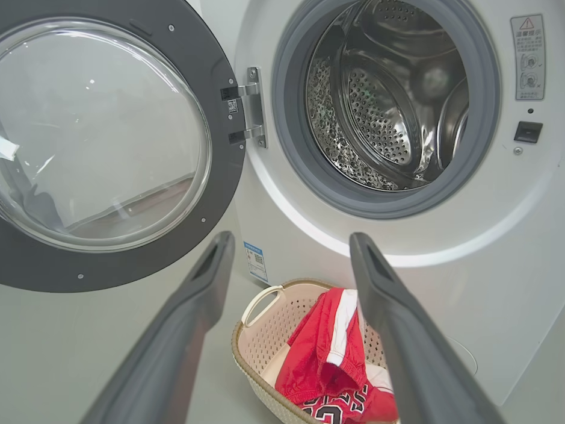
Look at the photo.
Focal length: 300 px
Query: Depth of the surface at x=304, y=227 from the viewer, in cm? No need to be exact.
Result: 57 centimeters.
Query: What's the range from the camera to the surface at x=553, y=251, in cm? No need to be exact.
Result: 33 centimeters.
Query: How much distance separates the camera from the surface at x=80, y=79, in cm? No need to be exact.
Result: 35 centimeters.
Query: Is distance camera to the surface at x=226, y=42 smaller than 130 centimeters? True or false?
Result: True.
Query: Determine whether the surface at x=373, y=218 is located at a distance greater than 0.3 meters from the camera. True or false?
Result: True.
